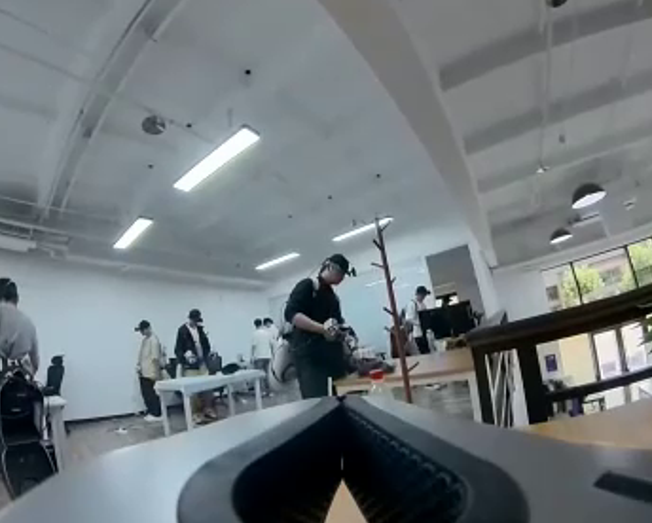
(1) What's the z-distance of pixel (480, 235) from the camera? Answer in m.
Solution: Approximately 4.344 m
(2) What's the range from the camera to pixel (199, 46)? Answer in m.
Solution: Approximately 2.195 m
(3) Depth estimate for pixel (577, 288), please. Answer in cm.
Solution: Approximately 584.8 cm
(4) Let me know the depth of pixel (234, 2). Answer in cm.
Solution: Approximately 186.1 cm
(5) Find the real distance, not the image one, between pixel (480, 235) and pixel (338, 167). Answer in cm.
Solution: Approximately 261.6 cm
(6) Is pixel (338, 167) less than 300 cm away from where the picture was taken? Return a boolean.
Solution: False
